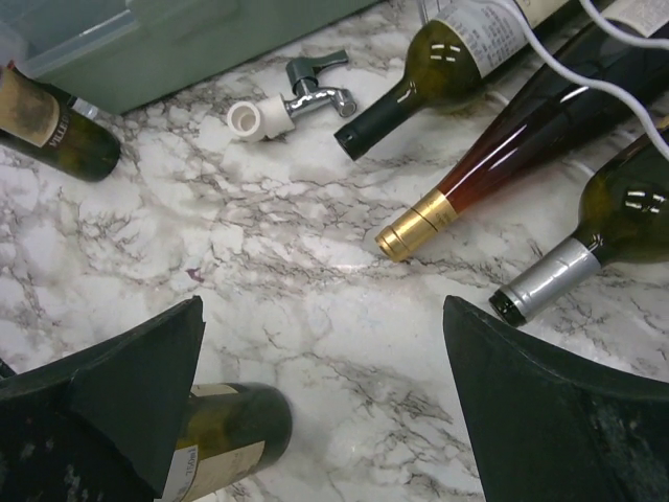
What is the remaining forward travel for the fingers to reach the white cap near (x=252, y=120)? Measure in mm.
278 mm
In this wrist-cam shot, is the green wine bottle near (x=40, y=128) on the left or the right side of the fingers?
left
How much approach distance remains between the fingertips and the green wine bottle near (x=40, y=128)? Measure in mm.
297 mm
What side-to-side motion aligns the claw with the white cap near (x=252, y=120)? Measure in mm.
left by 76 mm
